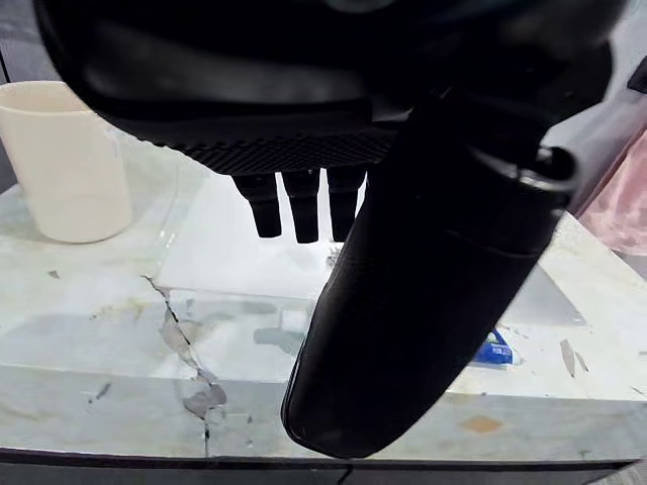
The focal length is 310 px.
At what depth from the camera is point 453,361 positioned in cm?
5.3

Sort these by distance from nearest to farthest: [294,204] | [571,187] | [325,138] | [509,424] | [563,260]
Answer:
[571,187]
[325,138]
[294,204]
[509,424]
[563,260]

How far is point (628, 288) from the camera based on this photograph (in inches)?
15.43

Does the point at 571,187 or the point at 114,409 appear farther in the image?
the point at 114,409

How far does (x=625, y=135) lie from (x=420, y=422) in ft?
2.450

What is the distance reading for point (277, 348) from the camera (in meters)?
0.220

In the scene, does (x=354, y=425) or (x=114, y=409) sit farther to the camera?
(x=114, y=409)

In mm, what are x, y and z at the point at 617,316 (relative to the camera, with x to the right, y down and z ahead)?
(310, 66, 337)

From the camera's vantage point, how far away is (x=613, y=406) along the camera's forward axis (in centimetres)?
25.0

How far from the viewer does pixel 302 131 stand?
60mm

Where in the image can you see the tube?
[492, 350]

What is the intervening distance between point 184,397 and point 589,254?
536 mm

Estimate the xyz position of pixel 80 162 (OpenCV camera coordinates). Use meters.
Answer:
(-0.188, -0.069, 0.222)

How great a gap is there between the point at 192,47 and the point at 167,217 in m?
0.306

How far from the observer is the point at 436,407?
23.2 cm

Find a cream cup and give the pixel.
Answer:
(63,163)

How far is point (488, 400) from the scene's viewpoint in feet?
0.760

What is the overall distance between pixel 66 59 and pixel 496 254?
0.065 m

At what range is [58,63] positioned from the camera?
0.043 m
